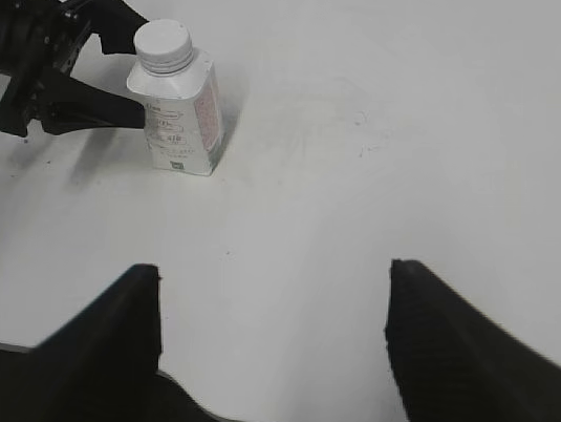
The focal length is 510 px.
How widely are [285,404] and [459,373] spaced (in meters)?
0.267

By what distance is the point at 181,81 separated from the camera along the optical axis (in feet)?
1.195

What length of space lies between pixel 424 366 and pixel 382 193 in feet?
1.079

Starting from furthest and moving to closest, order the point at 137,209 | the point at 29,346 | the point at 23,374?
the point at 137,209 > the point at 29,346 > the point at 23,374

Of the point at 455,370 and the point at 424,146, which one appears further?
the point at 424,146

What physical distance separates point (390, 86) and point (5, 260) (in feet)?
1.200

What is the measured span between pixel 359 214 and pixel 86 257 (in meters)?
0.215

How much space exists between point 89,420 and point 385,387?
28.3 centimetres

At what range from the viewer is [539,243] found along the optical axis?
0.387m

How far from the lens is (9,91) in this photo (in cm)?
34.0

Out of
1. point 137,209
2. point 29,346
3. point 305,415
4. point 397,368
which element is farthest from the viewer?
point 137,209

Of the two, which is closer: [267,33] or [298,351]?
[298,351]

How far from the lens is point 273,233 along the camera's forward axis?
40.4 centimetres

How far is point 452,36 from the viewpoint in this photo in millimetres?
528

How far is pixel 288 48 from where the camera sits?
20.90 inches

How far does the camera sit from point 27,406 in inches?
2.67

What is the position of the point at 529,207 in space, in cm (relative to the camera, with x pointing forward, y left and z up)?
(40.5, -19.4, 0.3)

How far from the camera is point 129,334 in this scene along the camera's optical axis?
0.098 m

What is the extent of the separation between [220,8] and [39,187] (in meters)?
0.284

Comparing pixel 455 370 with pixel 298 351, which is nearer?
pixel 455 370

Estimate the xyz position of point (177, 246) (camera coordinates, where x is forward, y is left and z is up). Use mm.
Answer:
(402, 80, -27)

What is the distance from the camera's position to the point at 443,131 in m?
0.455

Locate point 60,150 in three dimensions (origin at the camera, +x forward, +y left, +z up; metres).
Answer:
(0.466, 0.199, 0.055)
